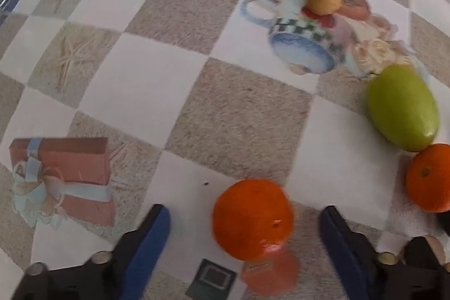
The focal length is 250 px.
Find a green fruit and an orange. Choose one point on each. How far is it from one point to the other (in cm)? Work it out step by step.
Green fruit: at (403, 108), depth ≈ 10.6 cm
Orange: at (252, 213), depth ≈ 9.3 cm
Difference in the image plane ≈ 8.9 cm
Depth difference = 10.6 - 9.3 = 1.3 cm
Total distance = √(difference in the image plane² + depth difference²) = √(8.9² + 1.3²) = 9.0 cm
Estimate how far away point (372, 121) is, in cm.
13.6
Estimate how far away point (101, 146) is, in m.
0.126
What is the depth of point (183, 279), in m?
0.112
